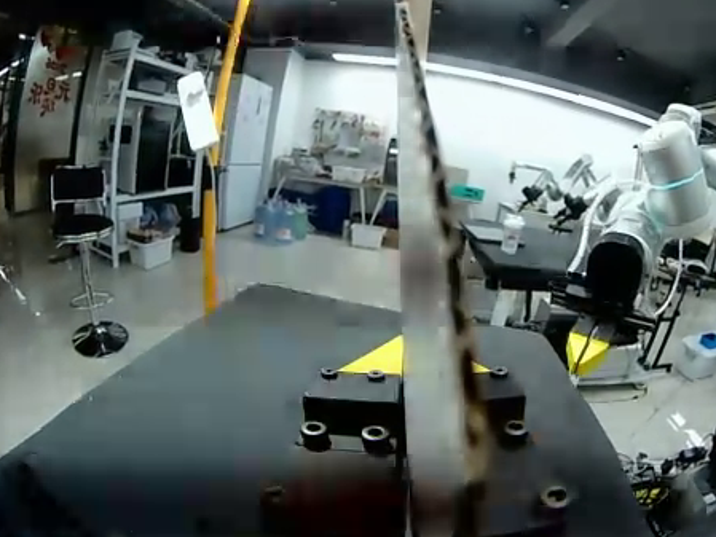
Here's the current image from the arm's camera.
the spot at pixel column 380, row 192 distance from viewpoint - 443.0 cm
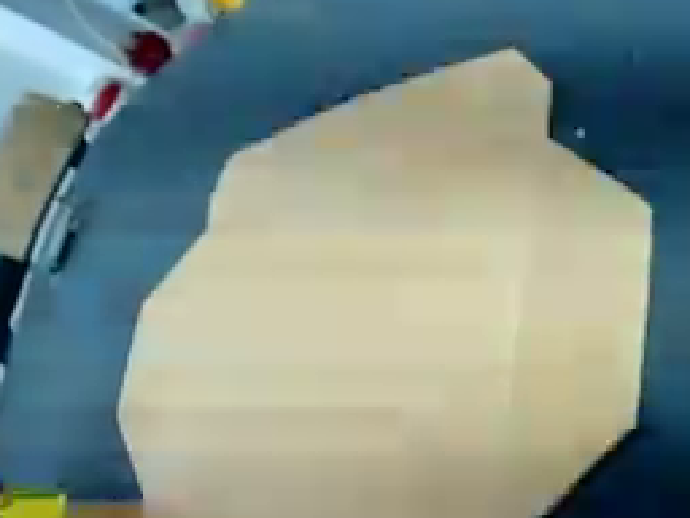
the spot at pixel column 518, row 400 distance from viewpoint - 13.6 cm
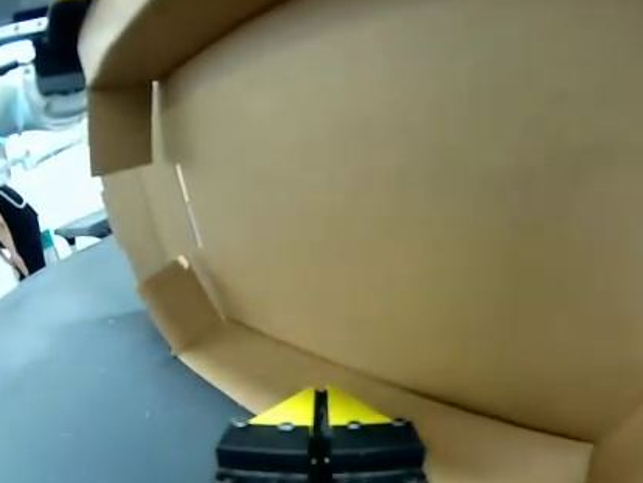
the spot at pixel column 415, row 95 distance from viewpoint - 7.5 cm
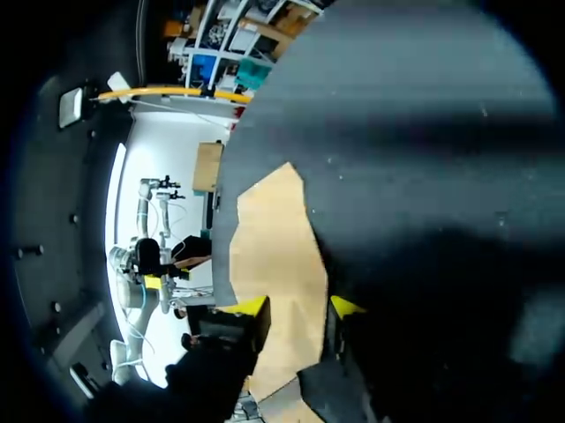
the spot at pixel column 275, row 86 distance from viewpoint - 21.5 cm
